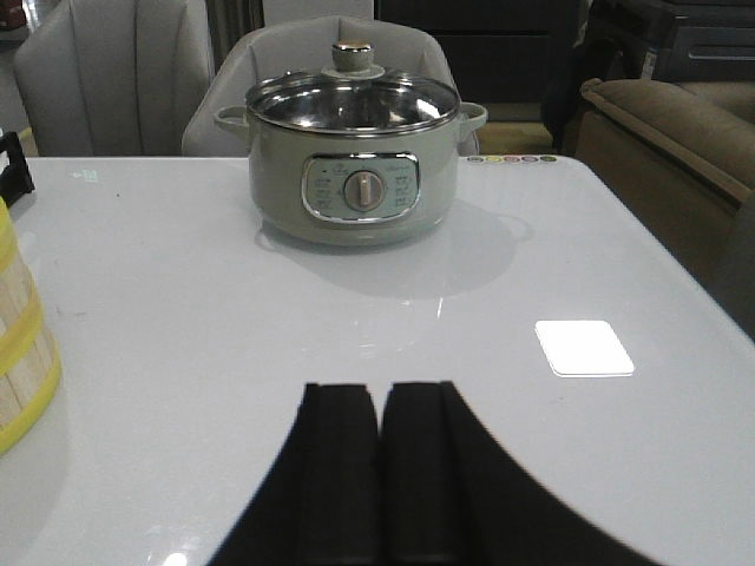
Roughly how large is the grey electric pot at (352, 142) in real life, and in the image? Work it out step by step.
Physical size ≈ 25.5 cm
Opposite edges: (255, 201), (458, 97)
Size in pixels = √((458 - 255)² + (201 - 97)²) = 228 px
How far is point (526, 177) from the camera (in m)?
0.842
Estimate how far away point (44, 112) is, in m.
1.414
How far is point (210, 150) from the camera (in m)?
0.935
